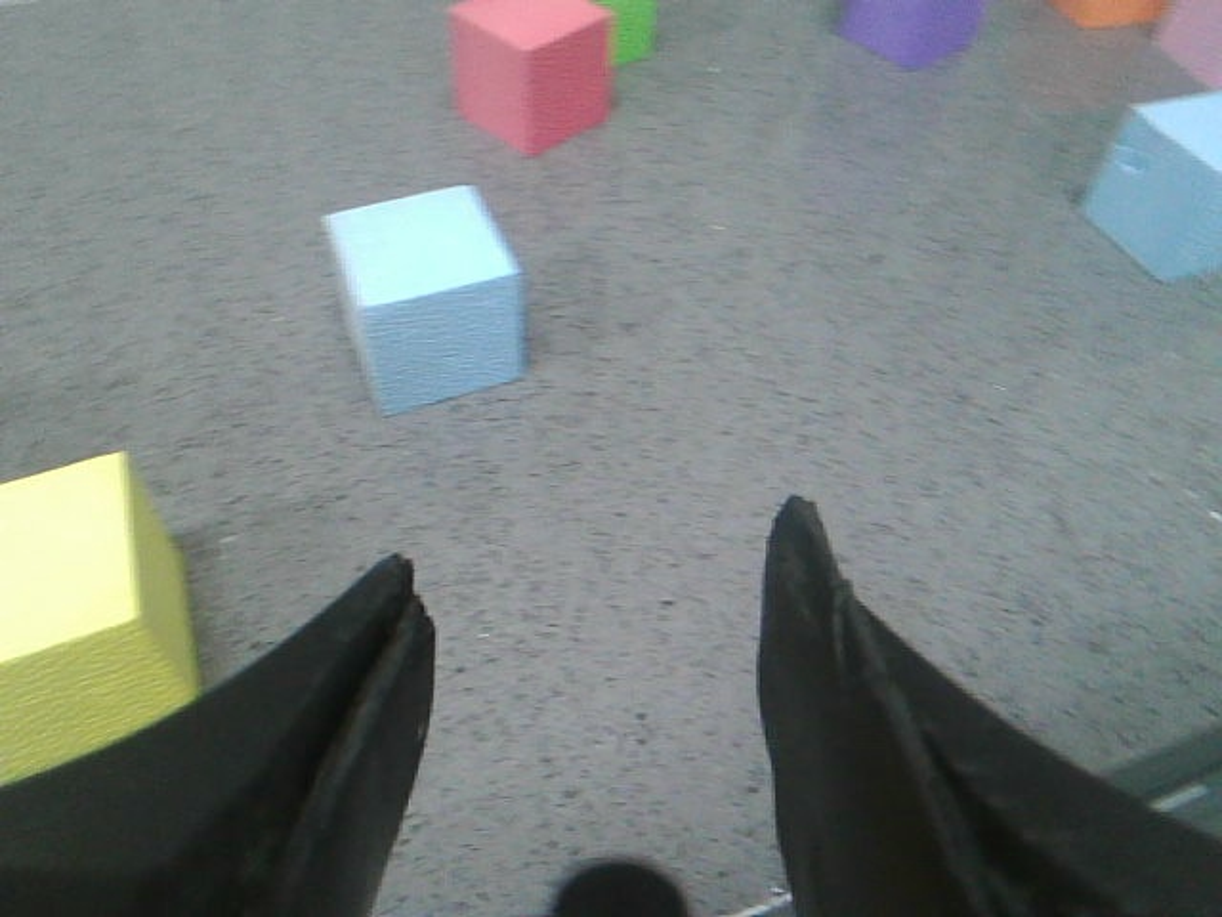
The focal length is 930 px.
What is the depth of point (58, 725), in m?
0.266
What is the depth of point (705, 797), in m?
0.281
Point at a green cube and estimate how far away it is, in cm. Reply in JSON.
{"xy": [634, 46], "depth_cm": 57.0}
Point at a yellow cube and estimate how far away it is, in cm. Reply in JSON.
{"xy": [96, 621], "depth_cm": 24.7}
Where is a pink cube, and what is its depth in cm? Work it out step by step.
Location: (531, 62)
Edges: (453, 77), (611, 77)
Apparent span = 611 - 453 = 158 px
Physical span: about 8.6 cm
Distance from the camera = focal length * physical span / apparent span = 930 * 8.6 / 158 = 50.6 cm
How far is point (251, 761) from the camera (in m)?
0.071
